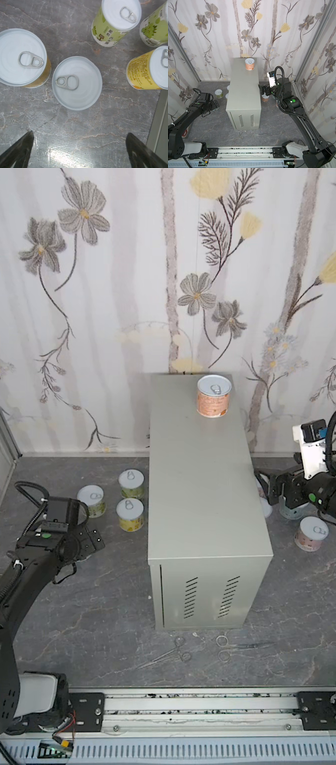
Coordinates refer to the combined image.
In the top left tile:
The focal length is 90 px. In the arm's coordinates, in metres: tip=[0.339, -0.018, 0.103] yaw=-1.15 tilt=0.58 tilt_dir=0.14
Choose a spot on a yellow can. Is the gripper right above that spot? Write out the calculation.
Yellow can: at (16, 58)
Where the gripper would land: (68, 114)
Error right in the picture ≈ -0.079 m
Error up in the picture ≈ 0.086 m
Picture right, in the arm's axes = (cos(yaw), sin(yaw)) = (cos(-1.15), sin(-1.15)) = (0.408, -0.913)
Picture up, in the arm's axes = (-sin(yaw), cos(yaw)) = (0.913, 0.408)
Move = error right × picture right + error up × picture up = -0.079 × (0.408, -0.913) + 0.086 × (0.913, 0.408) = (0.046, 0.107) m
New position = tip + move = (0.339, -0.018) + (0.046, 0.107) = (0.385, 0.089) m
Distance to move = √(0.046² + 0.107²) = 0.116 m
Lined up (within 0.02 m)? 0.116 ≥ 0.02, so no
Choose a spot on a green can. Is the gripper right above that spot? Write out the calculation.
Green can: at (115, 19)
Where the gripper would land: (68, 114)
Error right in the picture ≈ 0.073 m
Error up in the picture ≈ 0.159 m
Picture right, in the arm's axes = (cos(yaw), sin(yaw)) = (cos(-1.15), sin(-1.15)) = (0.408, -0.913)
Picture up, in the arm's axes = (-sin(yaw), cos(yaw)) = (0.913, 0.408)
Move = error right × picture right + error up × picture up = 0.073 × (0.408, -0.913) + 0.159 × (0.913, 0.408) = (0.175, -0.002) m
New position = tip + move = (0.339, -0.018) + (0.175, -0.002) = (0.514, -0.020) m
Distance to move = √(0.175² + (-0.002)²) = 0.175 m
Lined up (within 0.02 m)? 0.175 ≥ 0.02, so no
